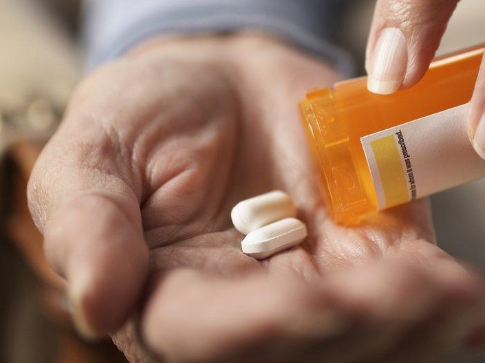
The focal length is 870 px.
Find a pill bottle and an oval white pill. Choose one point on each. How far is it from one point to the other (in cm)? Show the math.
Pill bottle: pixel (399, 136), depth: about 21.5 cm
Oval white pill: pixel (274, 238), depth: about 21.6 cm
Offset in the image plane: about 4.0 cm
Depth offset = 21.6 - 21.5 = 0.1 cm
Distance = sqrt(offset in the image plane^2 + depth offset^2) = sqrt(4.0^2 + 0.1^2) = 4.0 cm
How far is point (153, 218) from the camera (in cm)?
21.5
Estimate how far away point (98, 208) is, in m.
0.186
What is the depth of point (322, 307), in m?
0.161
